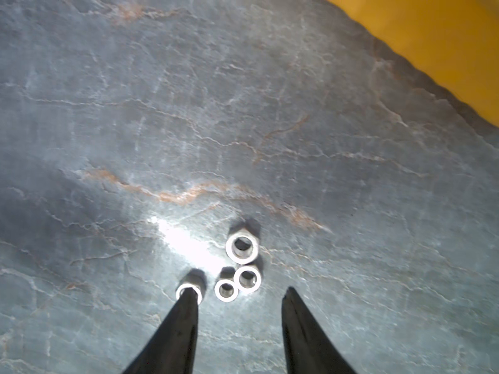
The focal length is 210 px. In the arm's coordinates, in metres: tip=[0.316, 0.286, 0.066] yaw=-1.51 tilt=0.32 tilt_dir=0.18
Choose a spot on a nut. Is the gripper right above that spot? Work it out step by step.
Nut: at (243, 242)
Where the gripper would land: (241, 249)
Error right in the picture ≈ 0.001 m
Error up in the picture ≈ 0.005 m
Picture right, in the arm's axes = (cos(yaw), sin(yaw)) = (cos(-1.51), sin(-1.51)) = (0.061, -0.998)
Picture up, in the arm's axes = (-sin(yaw), cos(yaw)) = (0.998, 0.061)
Move = error right · picture right + error up · picture up = 0.001 · (0.061, -0.998) + 0.005 · (0.998, 0.061) = (0.005, -0.001) m
Target = tip + move = (0.316, 0.286) + (0.005, -0.001) = (0.321, 0.285) m
Length of the move = √(0.005² + (-0.001)²) = 0.005 m
Lined up (within 0.02 m)? 0.005 < 0.02, so yes
